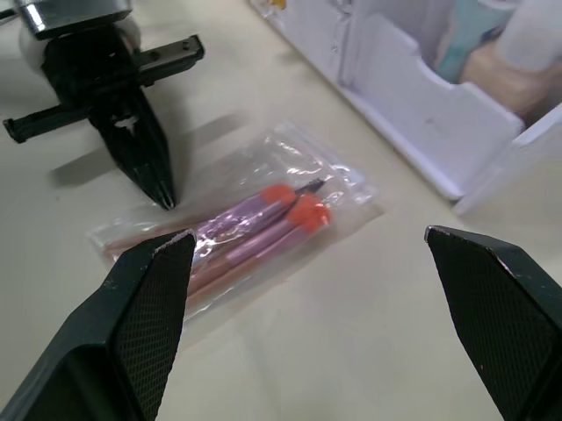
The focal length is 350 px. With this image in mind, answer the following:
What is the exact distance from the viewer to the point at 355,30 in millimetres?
198

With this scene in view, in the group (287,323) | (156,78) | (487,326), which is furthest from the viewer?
(156,78)

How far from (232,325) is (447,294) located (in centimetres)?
10.9

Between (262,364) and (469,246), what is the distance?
0.116 metres

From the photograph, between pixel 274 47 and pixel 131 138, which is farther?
pixel 274 47

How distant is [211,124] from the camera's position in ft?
0.768

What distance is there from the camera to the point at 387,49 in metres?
0.185

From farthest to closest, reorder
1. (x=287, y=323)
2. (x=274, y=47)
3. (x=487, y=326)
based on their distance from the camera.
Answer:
(x=274, y=47)
(x=287, y=323)
(x=487, y=326)

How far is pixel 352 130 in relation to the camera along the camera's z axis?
230mm

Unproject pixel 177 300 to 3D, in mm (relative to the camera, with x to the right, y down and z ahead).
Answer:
(-26, 23, 86)

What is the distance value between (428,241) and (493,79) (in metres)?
0.100

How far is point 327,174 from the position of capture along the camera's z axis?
0.697ft

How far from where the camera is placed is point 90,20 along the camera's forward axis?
0.575 feet

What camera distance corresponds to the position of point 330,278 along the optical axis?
18.1cm

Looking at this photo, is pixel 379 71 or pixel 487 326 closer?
pixel 487 326

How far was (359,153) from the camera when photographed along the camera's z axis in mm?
220

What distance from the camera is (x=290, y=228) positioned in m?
0.184

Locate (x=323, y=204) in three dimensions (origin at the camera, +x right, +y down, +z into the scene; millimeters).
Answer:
(24, -3, 195)

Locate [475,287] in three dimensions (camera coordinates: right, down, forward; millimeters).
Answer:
(44, 18, 78)

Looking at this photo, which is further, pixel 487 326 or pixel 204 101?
pixel 204 101

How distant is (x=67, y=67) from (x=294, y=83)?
0.143 metres

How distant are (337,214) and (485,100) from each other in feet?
0.297

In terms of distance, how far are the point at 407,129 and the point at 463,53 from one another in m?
0.047
